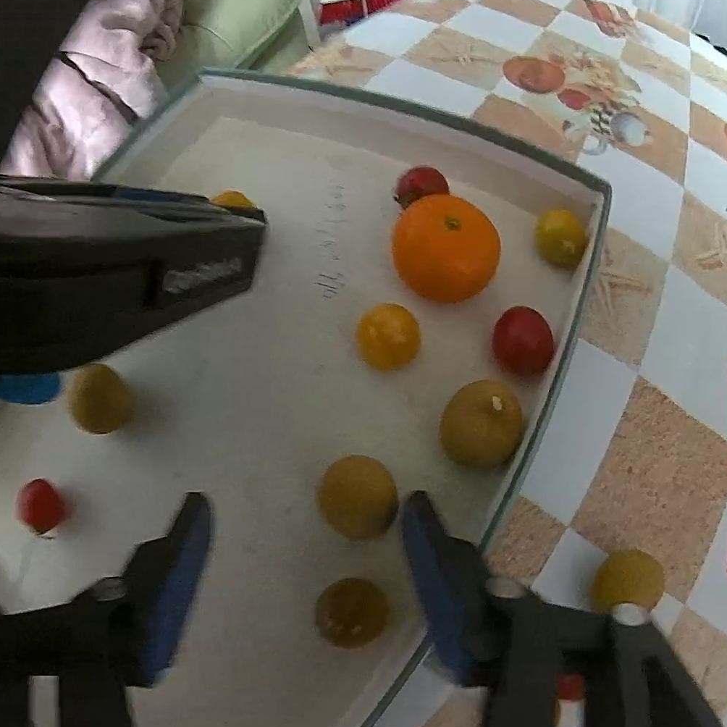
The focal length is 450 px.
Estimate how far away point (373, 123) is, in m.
0.172
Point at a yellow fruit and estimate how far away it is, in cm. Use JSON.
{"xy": [358, 496], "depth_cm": 12.4}
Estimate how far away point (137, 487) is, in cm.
15.6
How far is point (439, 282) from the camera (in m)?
0.139
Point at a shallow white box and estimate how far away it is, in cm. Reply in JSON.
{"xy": [255, 428], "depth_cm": 15.4}
